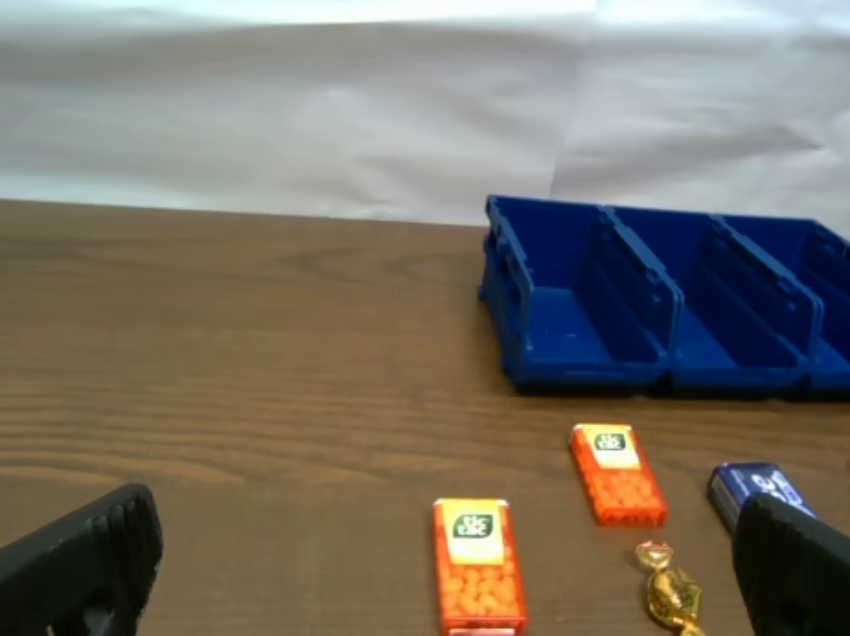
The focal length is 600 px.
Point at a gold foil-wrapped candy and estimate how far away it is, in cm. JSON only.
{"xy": [674, 590], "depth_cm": 27.1}
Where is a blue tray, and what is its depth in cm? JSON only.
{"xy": [644, 296], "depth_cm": 40.3}
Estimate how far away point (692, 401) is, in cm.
41.5
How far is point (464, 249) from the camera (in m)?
0.584
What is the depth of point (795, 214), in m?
0.662
